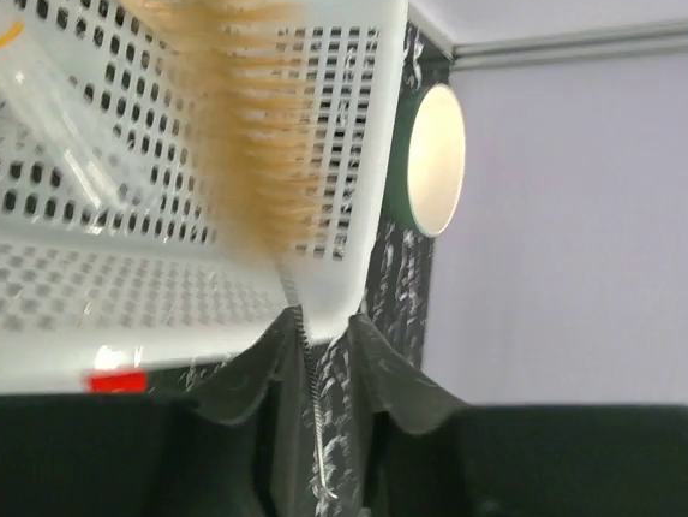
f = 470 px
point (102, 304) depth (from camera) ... 19.2 cm
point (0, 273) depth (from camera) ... 18.2 cm
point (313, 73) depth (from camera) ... 33.4 cm
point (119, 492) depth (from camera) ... 3.0 cm
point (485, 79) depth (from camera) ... 72.6 cm
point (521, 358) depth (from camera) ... 72.8 cm
